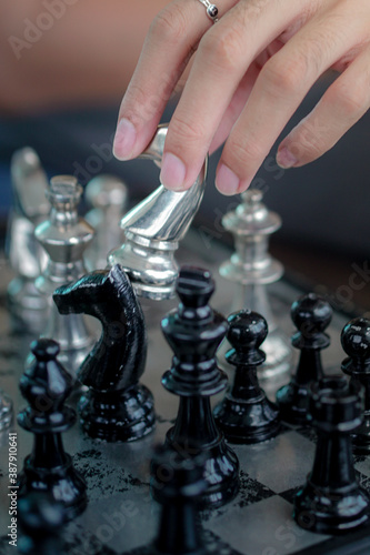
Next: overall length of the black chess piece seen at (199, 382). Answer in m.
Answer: close to 0.078 metres
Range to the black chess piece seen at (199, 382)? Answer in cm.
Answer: 37.0 centimetres.
